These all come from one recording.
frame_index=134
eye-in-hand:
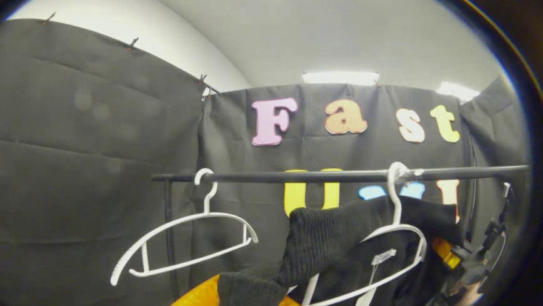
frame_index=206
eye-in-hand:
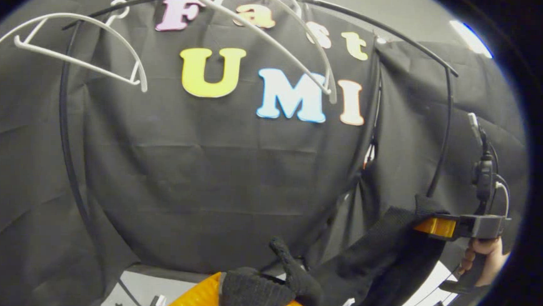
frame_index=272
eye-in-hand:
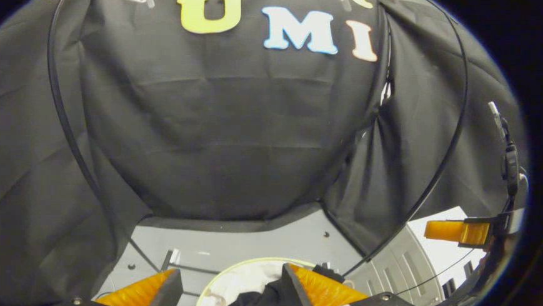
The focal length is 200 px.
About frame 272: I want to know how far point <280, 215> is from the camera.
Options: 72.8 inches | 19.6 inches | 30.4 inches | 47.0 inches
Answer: 19.6 inches
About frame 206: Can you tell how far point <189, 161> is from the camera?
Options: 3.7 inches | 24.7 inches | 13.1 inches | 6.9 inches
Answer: 13.1 inches
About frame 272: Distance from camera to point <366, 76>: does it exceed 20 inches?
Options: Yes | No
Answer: No
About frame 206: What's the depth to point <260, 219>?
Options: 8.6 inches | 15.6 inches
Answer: 15.6 inches
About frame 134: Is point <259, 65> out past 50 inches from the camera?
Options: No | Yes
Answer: Yes
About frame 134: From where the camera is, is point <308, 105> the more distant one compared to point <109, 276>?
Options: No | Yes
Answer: Yes
